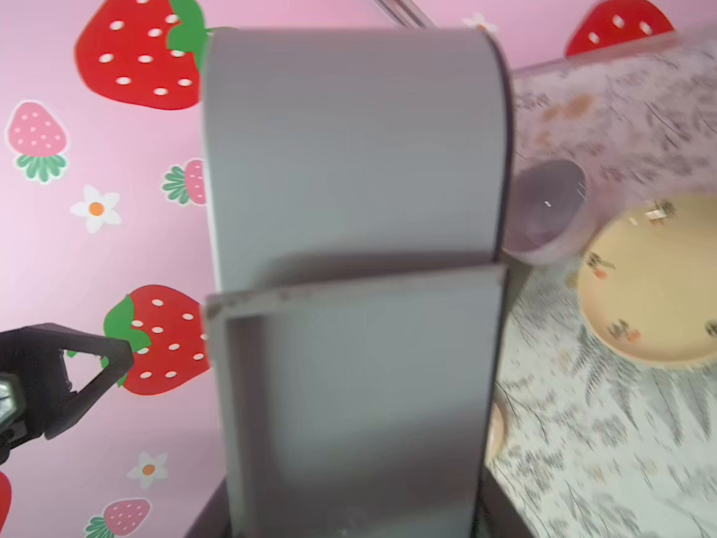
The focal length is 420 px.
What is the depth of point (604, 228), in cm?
44.6
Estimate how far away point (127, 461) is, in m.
0.675
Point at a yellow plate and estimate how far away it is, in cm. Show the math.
Pixel: (682, 282)
Opposite edges: (662, 198), (701, 361)
Size in pixels = √((701 - 662)² + (361 - 198)²) = 168 px
Real size ≈ 14.3 cm
Depth = focal length × real size / size in pixels = 420 × 14.3 / 168 = 35.8 cm
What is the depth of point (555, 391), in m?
0.408
